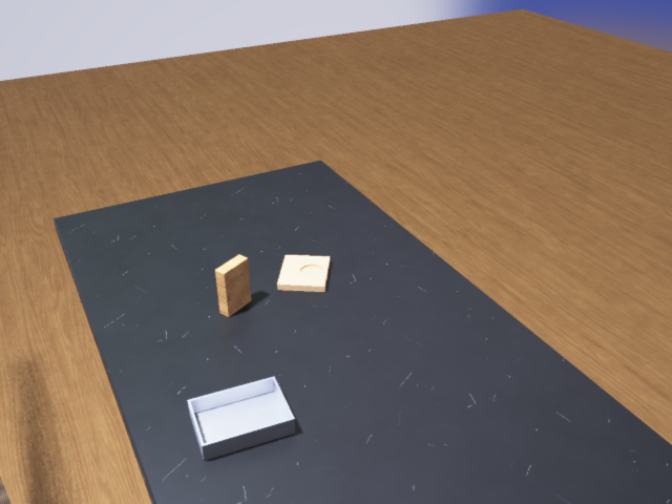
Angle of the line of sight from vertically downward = 58°
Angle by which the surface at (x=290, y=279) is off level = 2°
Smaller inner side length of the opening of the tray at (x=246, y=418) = 2.6 inches
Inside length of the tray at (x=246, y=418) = 3.7 inches
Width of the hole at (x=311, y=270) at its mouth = 1.3 inches
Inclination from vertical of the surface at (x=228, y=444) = 1°
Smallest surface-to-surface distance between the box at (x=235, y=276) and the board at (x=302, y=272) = 1.7 inches
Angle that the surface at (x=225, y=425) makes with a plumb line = 90°
